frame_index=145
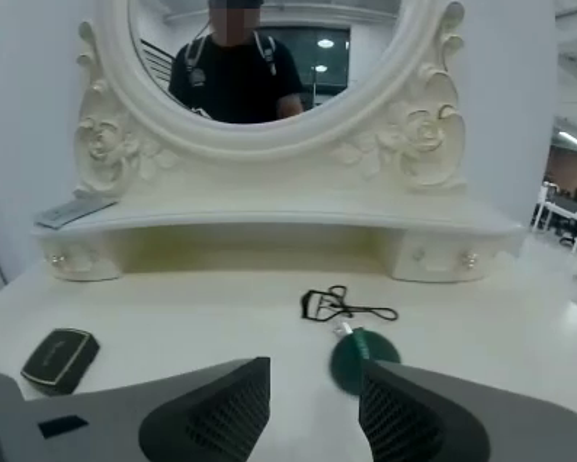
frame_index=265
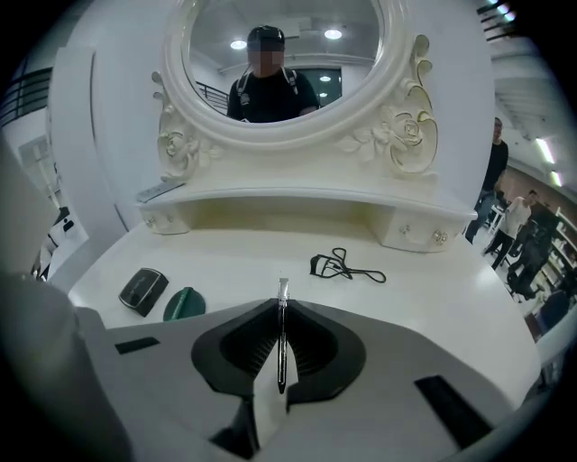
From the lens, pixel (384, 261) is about 17 cm away.
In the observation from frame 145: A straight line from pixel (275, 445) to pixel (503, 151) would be 51 cm long.
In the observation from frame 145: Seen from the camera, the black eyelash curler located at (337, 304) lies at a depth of 22 cm.
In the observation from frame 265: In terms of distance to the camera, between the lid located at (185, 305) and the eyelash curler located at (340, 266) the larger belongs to the eyelash curler.
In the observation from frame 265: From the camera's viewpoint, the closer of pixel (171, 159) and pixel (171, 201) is pixel (171, 201).
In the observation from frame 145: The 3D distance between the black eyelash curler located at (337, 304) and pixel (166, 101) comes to 37 cm.
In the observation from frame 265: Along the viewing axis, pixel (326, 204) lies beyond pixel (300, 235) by 4 cm.
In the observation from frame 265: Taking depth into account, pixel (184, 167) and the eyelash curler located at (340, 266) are 41 cm apart.
